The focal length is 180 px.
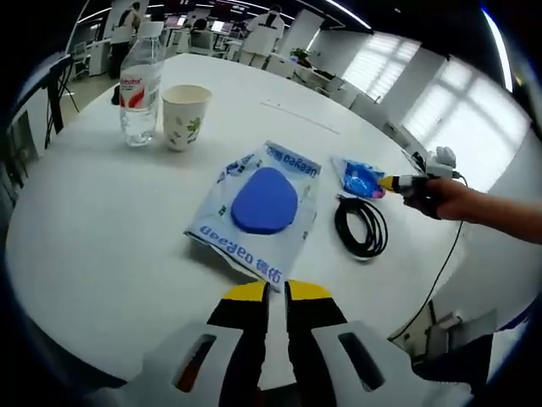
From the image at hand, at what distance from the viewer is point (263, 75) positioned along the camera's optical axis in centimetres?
71.7

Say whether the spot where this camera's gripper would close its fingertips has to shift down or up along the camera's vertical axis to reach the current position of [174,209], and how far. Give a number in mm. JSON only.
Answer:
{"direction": "up", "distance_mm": 42}

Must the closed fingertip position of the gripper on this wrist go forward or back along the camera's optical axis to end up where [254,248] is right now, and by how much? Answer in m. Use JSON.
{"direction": "forward", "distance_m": 0.050}

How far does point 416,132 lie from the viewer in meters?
2.007

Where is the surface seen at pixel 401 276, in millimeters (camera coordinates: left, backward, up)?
(-241, -263, -143)

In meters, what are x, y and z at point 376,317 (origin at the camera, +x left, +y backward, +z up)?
(-0.143, -0.190, -0.166)

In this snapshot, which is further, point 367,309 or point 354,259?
point 354,259

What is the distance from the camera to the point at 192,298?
0.132 metres

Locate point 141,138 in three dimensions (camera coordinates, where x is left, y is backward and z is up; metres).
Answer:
(0.192, -0.190, 0.091)

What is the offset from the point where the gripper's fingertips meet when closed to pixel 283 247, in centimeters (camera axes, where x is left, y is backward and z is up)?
(-0.9, -7.3, 0.1)

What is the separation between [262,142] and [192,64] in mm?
596

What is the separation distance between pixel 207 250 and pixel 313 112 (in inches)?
23.92

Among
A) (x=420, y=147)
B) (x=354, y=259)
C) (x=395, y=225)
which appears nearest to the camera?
(x=354, y=259)

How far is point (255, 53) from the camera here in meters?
1.990

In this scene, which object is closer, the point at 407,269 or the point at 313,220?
the point at 313,220

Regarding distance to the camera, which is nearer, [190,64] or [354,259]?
[354,259]

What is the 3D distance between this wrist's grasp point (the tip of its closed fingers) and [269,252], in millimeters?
62

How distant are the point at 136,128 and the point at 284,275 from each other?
261mm

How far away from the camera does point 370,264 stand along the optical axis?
0.248 meters

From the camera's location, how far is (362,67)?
9.764 ft

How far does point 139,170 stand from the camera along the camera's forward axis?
0.178 meters

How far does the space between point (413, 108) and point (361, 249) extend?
3169 mm

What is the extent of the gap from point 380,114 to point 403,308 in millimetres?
2035

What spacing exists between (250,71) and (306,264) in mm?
851

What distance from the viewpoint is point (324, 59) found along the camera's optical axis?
4.058 meters

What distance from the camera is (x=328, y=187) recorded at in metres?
0.319

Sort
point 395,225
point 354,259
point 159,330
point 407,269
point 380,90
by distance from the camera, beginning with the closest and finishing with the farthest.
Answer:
point 159,330 < point 354,259 < point 407,269 < point 395,225 < point 380,90
